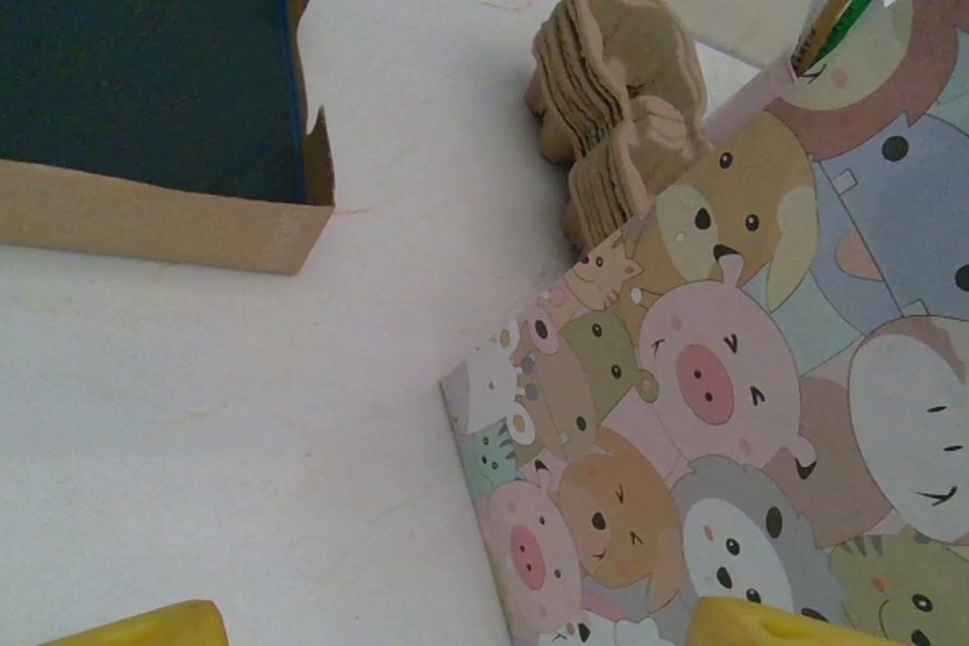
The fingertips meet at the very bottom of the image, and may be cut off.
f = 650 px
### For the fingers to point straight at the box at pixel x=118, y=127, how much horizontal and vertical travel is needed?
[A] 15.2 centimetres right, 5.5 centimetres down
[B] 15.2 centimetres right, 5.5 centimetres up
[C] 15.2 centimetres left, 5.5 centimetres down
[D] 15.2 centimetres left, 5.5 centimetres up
D

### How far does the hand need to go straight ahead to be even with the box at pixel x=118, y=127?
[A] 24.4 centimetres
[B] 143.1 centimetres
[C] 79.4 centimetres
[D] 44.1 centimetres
A

